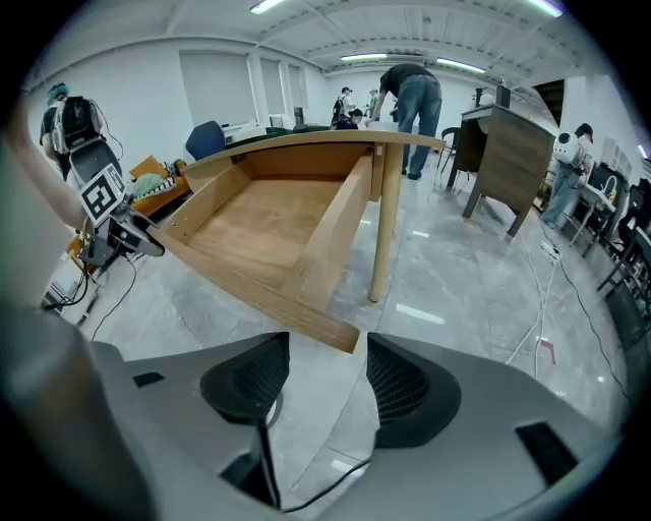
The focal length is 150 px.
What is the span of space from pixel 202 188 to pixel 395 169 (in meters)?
0.397

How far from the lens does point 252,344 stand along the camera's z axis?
2.70 inches

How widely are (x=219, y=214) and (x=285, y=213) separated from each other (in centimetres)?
14.1

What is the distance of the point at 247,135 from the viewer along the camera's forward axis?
44.6cm

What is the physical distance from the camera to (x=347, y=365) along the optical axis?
0.347 m

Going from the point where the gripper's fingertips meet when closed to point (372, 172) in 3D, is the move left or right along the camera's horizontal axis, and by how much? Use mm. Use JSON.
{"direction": "right", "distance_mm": 93}

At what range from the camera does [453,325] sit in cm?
37.6

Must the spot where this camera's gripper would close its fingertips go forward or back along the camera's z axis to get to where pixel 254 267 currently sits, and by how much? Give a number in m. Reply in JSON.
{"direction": "forward", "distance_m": 0.061}

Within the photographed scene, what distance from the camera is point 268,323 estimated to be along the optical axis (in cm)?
44.8

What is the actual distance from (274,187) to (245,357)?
1.131 feet

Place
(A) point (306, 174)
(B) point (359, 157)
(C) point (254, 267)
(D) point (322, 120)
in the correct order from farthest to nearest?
(D) point (322, 120)
(A) point (306, 174)
(B) point (359, 157)
(C) point (254, 267)

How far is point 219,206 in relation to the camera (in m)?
0.312

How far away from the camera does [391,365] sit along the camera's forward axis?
0.207ft

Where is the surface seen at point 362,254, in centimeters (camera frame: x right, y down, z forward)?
(15.9, -1.2, 63.2)

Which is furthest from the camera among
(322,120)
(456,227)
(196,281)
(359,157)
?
(322,120)

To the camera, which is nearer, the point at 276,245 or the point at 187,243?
the point at 276,245

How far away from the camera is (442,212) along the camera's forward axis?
0.878 metres

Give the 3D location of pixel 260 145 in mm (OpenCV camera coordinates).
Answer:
(-121, -214, 239)

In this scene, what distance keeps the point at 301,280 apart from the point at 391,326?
1.372 feet

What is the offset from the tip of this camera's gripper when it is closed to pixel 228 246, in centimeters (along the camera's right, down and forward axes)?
(-13.0, -6.9, 8.9)

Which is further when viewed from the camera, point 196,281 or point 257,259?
point 196,281

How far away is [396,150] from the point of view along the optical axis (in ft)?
0.711

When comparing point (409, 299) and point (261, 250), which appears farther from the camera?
point (409, 299)

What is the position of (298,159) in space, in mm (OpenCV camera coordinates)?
(-59, -222, 307)

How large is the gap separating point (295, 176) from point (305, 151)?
0.068m

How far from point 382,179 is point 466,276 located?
22.61 inches

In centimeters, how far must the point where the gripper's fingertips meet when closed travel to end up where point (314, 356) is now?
34.0
